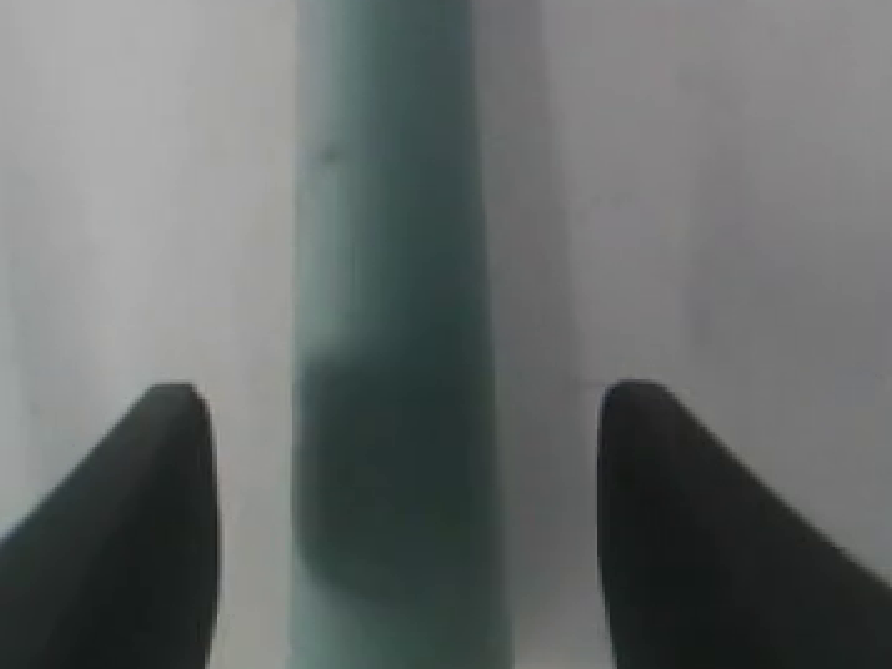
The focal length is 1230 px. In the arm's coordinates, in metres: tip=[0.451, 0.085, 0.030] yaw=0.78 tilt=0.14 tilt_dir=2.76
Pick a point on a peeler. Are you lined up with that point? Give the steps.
Peeler: pixel (391, 235)
Where the gripper would land: (410, 467)
Offset right in the picture ≈ -0.003 m
Offset up in the picture ≈ 0.024 m
Picture right, in the arm's axes = (cos(yaw), sin(yaw)) = (cos(0.78), sin(0.78)) = (0.711, 0.703)
Picture up, in the arm's axes = (-sin(yaw), cos(yaw)) = (-0.703, 0.711)
Move = offset right × picture right + offset up × picture up = -0.003 × (0.711, 0.703) + 0.024 × (-0.703, 0.711) = (-0.019, 0.015) m
New position = tip + move = (0.451, 0.085) + (-0.019, 0.015) = (0.432, 0.100) m
Length of the move = √((-0.019)² + 0.015²) = 0.024 m
Lined up (within 0.02 m)? 0.024 ≥ 0.02, so no
